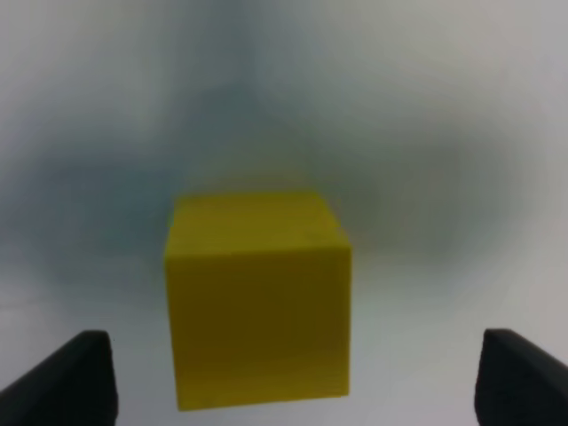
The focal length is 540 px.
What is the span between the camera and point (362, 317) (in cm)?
16.4

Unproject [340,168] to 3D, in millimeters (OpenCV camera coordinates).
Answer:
(16, -12, 149)

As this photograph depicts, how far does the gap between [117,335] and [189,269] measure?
55 millimetres

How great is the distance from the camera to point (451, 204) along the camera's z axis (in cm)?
15.5

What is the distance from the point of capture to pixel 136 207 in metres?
0.15

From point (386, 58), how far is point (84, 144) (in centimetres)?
8.1

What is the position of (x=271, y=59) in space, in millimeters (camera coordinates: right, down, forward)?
(-3, -38, 139)

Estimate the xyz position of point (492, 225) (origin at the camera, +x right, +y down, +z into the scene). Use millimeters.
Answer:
(61, 5, 159)

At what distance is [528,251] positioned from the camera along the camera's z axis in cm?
16.3

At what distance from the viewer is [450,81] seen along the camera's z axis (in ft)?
0.47

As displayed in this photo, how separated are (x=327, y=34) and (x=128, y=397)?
0.12 metres

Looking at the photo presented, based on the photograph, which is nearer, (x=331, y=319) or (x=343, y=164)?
(x=331, y=319)

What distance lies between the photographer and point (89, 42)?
133mm

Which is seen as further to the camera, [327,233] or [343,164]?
[343,164]

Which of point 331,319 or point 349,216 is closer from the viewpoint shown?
point 331,319

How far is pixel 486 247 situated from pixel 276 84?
3.09 inches

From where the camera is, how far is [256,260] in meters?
0.12

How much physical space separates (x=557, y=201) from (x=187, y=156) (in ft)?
0.35

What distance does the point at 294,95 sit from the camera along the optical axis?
142 mm

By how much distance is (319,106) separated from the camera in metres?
0.14

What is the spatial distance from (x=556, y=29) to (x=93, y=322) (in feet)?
0.49
